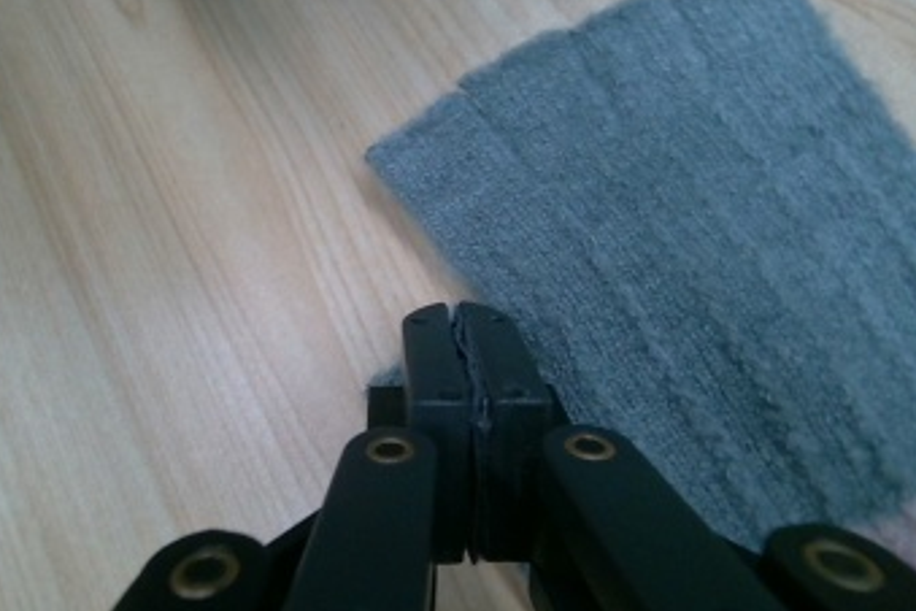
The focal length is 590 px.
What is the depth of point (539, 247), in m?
0.102
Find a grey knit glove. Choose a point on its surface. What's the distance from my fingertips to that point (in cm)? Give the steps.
Where the fingertips would meet: pixel (448, 344), depth ≈ 11.2 cm
Grey knit glove: pixel (706, 258), depth ≈ 11.3 cm
Forward = object depth - fingertip depth = 11.3 - 11.2 = 0.1 cm
Right of the fingertips ≈ 5.0 cm
Down from the fingertips ≈ -1.7 cm
Distance = sqrt(forward^2 + right^2 + down^2) = sqrt(0.1^2 + 5.0^2 + (-1.7)^2) = 5.3 cm
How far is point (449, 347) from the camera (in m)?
0.086
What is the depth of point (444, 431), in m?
0.074
